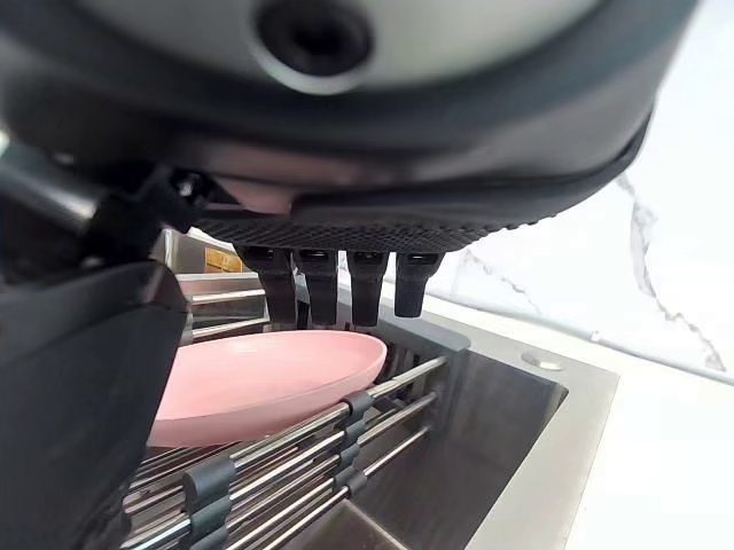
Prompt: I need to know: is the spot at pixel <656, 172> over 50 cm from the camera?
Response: No.

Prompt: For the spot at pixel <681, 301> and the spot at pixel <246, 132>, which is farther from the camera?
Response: The spot at pixel <681, 301>.

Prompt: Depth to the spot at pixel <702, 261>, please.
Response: 28.7 cm.

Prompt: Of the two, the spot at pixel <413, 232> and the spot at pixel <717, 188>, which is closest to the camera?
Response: The spot at pixel <413, 232>.

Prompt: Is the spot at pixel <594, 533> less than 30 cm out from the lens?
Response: Yes.

